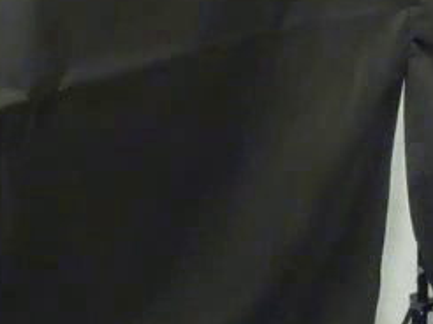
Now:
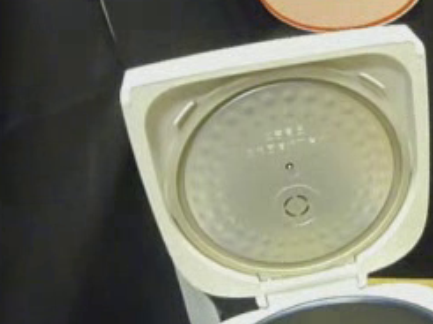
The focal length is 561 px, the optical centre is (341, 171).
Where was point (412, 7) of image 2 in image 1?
out of view
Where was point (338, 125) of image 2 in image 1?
out of view
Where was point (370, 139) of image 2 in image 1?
out of view
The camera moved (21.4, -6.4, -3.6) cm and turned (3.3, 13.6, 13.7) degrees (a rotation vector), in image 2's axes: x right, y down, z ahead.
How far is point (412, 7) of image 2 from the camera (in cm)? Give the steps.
In image 1: out of view, so can't triangulate
Depth ≈ 74.0 cm
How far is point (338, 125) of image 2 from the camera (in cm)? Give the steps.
In image 1: out of view, so can't triangulate
Depth ≈ 44.5 cm
